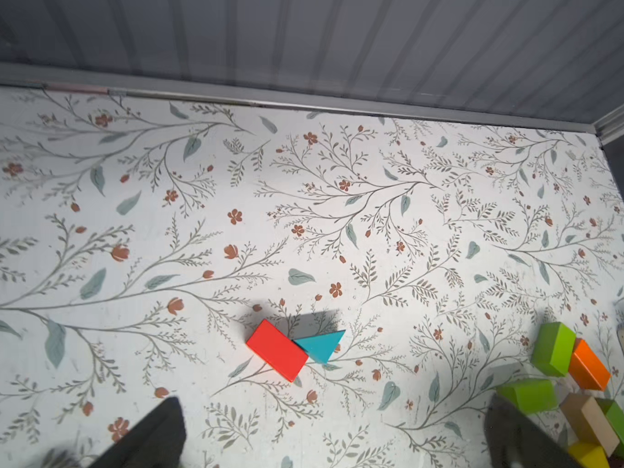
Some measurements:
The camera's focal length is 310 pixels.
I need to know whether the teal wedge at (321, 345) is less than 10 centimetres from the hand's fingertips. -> nope
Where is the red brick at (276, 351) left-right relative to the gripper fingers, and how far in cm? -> 5.5 to the left
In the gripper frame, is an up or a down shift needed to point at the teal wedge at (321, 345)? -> down
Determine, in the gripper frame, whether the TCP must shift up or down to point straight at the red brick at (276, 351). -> down
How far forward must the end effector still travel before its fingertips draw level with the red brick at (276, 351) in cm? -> 15.9
